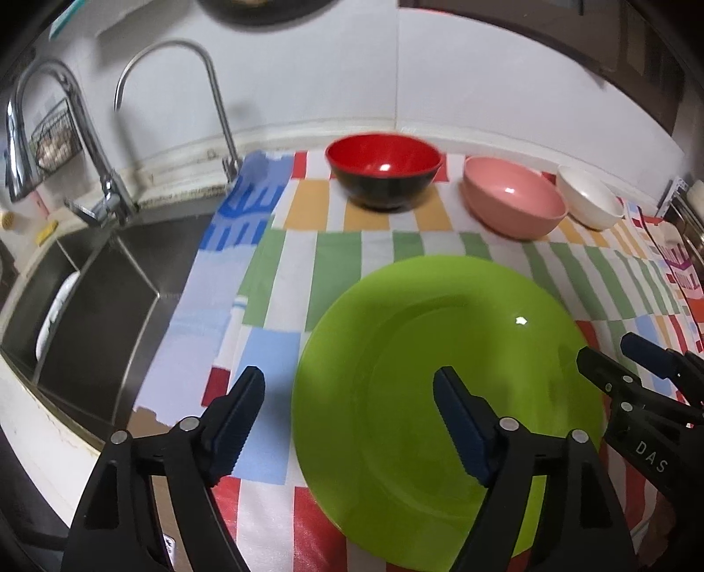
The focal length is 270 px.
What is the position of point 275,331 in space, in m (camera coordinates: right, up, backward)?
(-0.049, -0.022, -0.177)

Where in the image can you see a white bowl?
(589, 202)

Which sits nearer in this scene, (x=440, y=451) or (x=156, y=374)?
(x=440, y=451)

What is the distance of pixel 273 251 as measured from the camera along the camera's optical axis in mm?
222

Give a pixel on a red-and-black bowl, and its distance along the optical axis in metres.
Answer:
[383,176], 0.194 metres

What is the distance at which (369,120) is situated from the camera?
1.009ft

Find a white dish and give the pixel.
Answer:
[56, 308]

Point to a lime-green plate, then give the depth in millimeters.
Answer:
(440, 351), 159 millimeters

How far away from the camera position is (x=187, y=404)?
0.150 m

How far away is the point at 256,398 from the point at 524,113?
44.7 cm

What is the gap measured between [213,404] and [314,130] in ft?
1.186

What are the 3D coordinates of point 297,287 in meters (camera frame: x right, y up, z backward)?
(-0.039, 0.008, -0.200)

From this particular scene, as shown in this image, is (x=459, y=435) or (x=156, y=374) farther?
(x=156, y=374)

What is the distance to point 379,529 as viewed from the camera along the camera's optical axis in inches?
3.60

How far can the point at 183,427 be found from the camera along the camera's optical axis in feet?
0.211

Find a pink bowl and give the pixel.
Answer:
(512, 202)

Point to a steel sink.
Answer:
[100,308]

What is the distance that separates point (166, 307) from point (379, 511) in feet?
0.798

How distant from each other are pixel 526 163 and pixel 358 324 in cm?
37.0

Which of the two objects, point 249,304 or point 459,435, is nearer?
point 459,435

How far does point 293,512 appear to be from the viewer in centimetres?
11.0

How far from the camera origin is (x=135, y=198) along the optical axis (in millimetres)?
352

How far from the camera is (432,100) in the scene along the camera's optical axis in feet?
0.898
